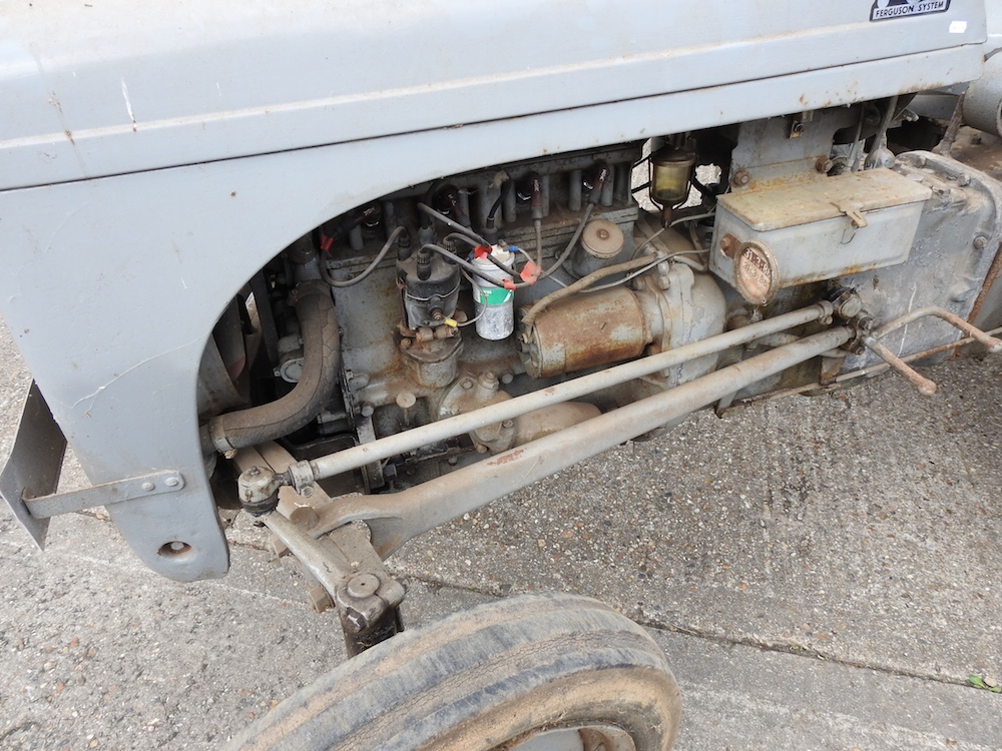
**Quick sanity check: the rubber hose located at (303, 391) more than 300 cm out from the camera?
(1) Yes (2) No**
2

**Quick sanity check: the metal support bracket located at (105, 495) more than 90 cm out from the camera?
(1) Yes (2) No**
1

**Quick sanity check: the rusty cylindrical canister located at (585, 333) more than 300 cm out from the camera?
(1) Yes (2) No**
2

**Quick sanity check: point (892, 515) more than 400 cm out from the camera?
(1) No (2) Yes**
1

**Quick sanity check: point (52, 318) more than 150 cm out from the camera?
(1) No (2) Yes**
1

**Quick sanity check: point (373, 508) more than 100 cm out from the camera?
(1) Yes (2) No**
1

